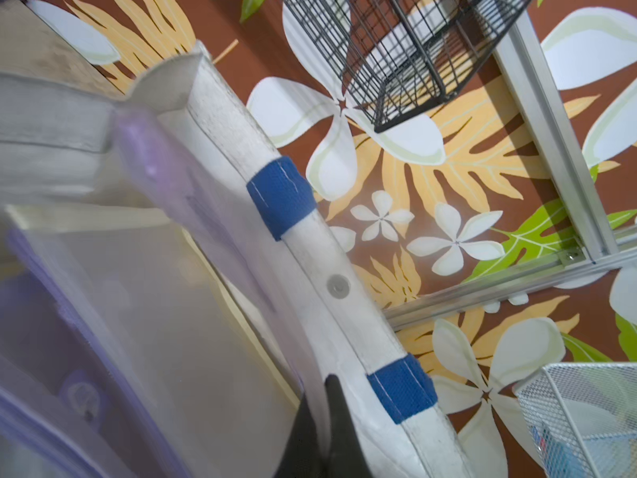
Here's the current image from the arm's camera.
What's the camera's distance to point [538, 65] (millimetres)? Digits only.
249
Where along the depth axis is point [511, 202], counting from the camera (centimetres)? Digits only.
37.1
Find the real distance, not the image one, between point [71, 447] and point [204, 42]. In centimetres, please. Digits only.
37.5
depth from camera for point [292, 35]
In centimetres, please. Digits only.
30.2
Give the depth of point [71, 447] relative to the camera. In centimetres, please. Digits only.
8.7
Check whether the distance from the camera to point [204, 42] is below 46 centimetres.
yes
